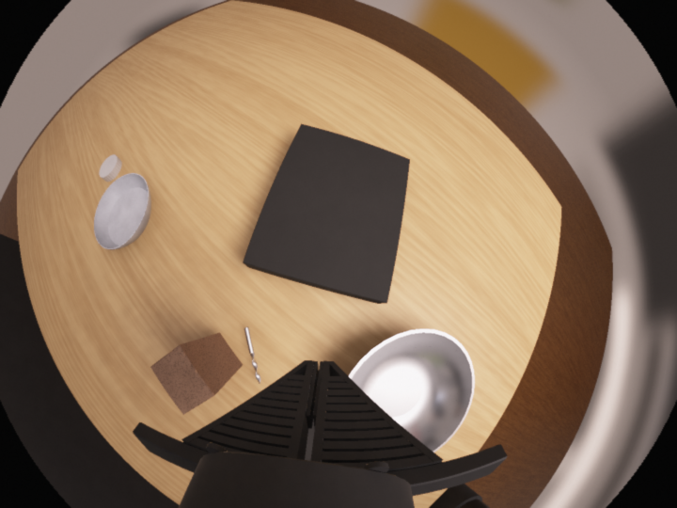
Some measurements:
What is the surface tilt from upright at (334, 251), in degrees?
90°

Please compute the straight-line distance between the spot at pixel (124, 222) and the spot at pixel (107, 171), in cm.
10.1 cm

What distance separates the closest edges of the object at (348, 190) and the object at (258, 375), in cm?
5.8 cm

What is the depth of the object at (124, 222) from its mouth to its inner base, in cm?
2.1 cm

